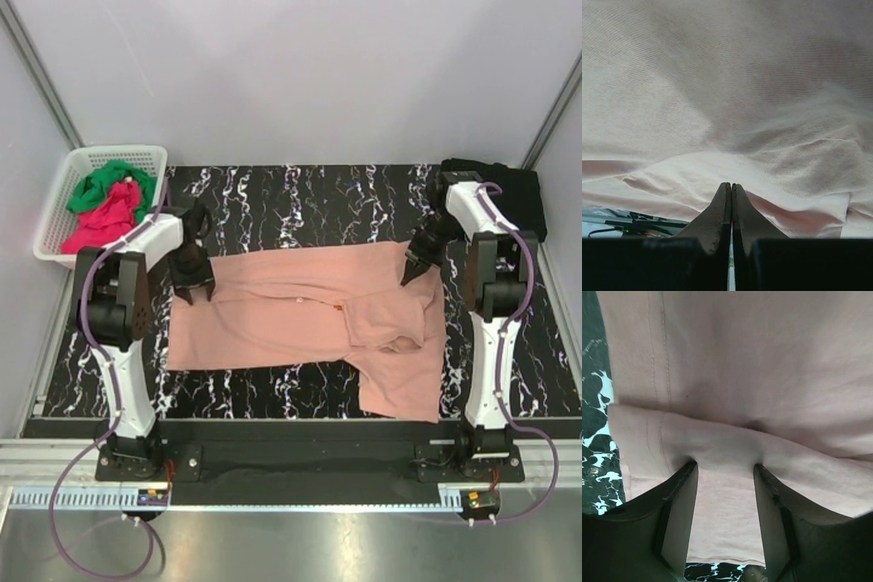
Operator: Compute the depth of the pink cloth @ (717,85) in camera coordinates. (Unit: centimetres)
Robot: About 10.4 cm.
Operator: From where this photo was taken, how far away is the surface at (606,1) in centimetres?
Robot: Estimated at 8.8 cm.
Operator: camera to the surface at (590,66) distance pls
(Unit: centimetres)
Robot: 12.0 cm or so.
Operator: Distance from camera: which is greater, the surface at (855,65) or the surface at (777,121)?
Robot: The surface at (777,121) is the farther one.
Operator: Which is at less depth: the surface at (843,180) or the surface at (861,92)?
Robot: The surface at (861,92) is closest.
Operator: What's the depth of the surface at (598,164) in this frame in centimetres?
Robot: Looks like 23.8 cm.
